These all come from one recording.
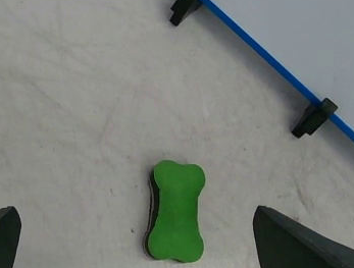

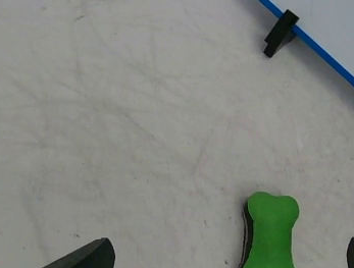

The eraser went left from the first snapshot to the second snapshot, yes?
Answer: No.
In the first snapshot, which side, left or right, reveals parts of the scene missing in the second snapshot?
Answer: Right.
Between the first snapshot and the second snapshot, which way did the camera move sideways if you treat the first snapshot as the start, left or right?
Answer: Left.
